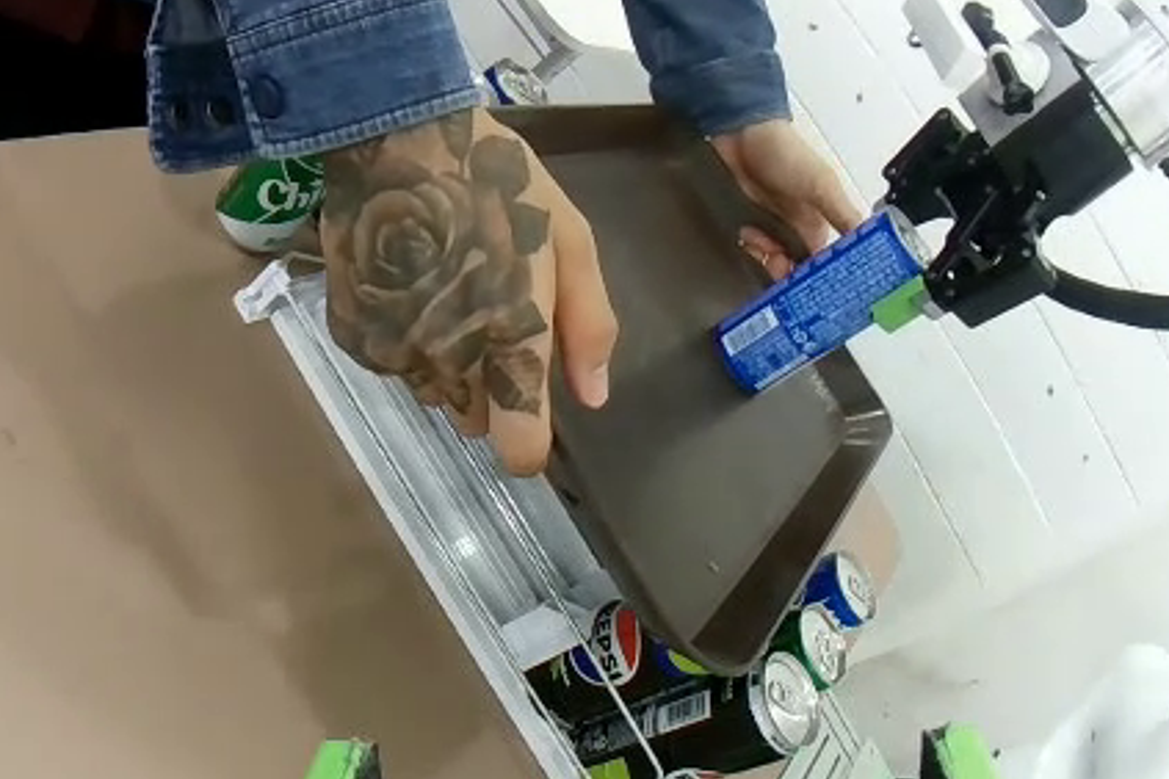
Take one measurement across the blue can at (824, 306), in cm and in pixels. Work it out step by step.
Real span ≈ 5.0 cm
Edges: (797, 266), (846, 339)
Apparent span = √((846 − 797)² + (339 − 266)²) = 88 px
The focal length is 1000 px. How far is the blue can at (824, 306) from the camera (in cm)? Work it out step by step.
Distance from the camera = focal length × real span ÷ apparent span = 1000 × 5.0 ÷ 88 = 56.8 cm
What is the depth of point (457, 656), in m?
0.55
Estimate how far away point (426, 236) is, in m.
0.36
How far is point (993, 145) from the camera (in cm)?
45.4
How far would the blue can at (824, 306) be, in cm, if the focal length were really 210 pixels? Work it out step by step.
Distance from the camera = focal length × real span ÷ apparent span = 210 × 5.0 ÷ 88 = 11.9 cm
